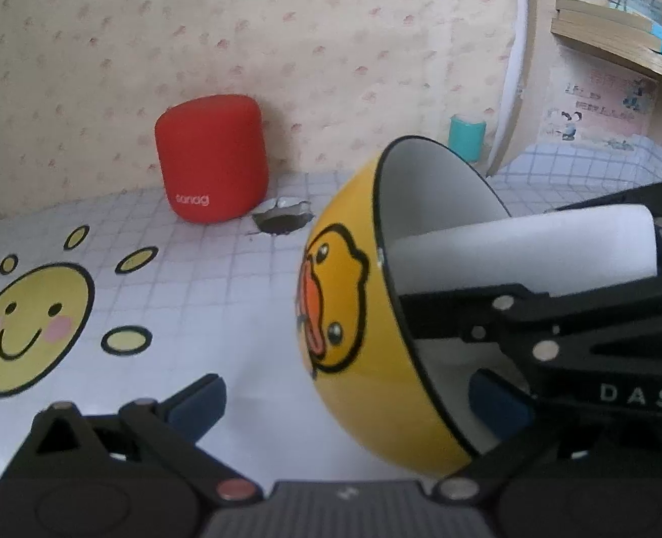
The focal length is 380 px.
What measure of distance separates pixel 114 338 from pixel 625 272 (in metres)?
0.233

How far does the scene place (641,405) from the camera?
60 millimetres

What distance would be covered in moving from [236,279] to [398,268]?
116 millimetres

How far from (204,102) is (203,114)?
25 mm

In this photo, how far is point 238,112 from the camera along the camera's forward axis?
222 millimetres

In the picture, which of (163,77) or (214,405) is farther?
(163,77)

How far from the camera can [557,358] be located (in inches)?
3.07

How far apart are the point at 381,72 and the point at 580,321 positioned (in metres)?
0.236

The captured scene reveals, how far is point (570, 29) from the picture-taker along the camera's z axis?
7.18 inches

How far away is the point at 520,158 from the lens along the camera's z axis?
0.941 ft

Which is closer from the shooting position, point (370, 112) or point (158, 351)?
point (158, 351)

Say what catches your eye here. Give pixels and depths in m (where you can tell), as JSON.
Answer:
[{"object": "yellow sun drawing", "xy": [31, 328], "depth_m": 0.183}, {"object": "white gridded table cover", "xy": [218, 295], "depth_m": 0.206}, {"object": "white sponge", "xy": [531, 249], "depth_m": 0.107}, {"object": "red cylinder speaker", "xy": [211, 163], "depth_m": 0.222}, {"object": "shelf", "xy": [643, 50]}, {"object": "yellow bowl", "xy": [339, 305], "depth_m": 0.081}]

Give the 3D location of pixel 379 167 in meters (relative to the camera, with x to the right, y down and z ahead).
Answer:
(0.012, -0.026, 0.094)

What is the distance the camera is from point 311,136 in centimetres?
29.1

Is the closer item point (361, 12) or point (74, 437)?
point (74, 437)

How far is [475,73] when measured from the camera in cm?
25.3

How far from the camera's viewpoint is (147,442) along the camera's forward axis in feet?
0.212

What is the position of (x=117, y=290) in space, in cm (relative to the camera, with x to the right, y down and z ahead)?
(-13.5, 1.2, 20.9)
